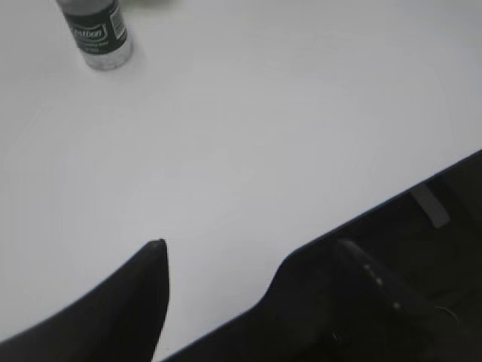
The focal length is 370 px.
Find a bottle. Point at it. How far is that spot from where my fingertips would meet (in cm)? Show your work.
Where the fingertips would meet: at (247, 264), depth ≈ 12.0 cm
Bottle: at (94, 20), depth ≈ 38.4 cm
Ahead = object depth − fingertip depth = 38.4 − 12.0 = 26.4 cm
Right of the fingertips ≈ -15.2 cm
Down from the fingertips ≈ -18.2 cm
Straight-line distance = √(ahead² + right² + down²) = √(26.4² + (-15.2)² + (-18.2)²) = 35.5 cm
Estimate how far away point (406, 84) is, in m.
0.442
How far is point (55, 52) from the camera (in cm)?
45.1
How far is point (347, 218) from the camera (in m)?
0.357
